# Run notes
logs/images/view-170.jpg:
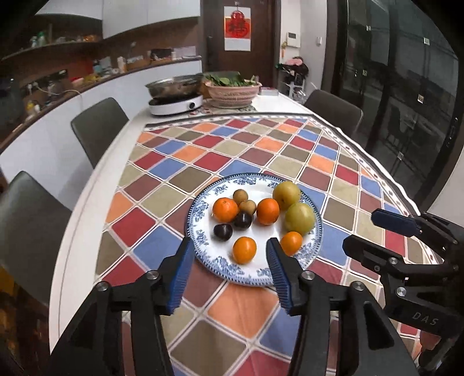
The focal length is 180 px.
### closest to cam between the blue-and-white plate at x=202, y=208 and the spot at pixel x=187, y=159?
blue-and-white plate at x=202, y=208

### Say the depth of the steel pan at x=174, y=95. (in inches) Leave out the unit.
24.3

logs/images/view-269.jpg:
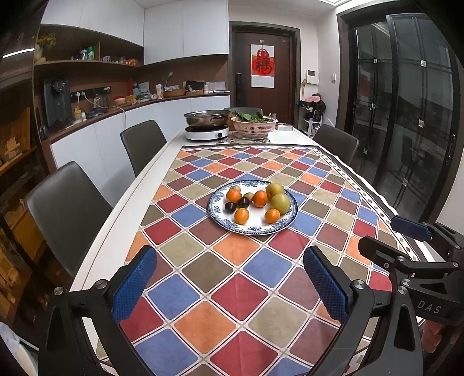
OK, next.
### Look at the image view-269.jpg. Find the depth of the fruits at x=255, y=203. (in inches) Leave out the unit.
16.7

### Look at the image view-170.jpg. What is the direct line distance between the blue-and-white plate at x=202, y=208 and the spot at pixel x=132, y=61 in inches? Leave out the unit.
79.7

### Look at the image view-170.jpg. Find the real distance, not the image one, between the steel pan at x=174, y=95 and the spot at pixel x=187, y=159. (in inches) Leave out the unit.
15.5

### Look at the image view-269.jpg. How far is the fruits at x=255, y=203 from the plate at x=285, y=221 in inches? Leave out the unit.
3.5

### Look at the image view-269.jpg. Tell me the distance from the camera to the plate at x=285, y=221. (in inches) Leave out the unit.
14.8

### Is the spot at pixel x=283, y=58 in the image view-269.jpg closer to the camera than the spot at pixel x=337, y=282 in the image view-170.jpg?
nope

